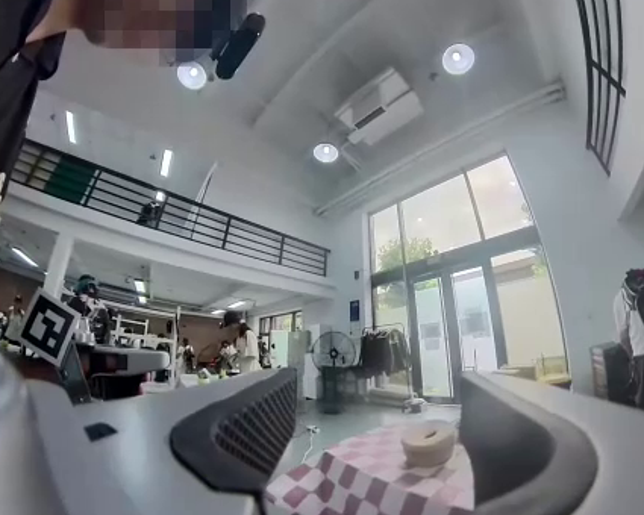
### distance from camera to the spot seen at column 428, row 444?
~0.55m

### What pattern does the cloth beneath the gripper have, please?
The cloth has a pink and white checkered pattern.

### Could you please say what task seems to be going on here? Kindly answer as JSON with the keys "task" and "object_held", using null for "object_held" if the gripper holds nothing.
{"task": "moving the open gripper near a round beige object, possibly to pick it up", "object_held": null}

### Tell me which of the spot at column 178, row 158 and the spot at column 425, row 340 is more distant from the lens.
The spot at column 178, row 158

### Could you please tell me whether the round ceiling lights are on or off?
The round ceiling lights are on.

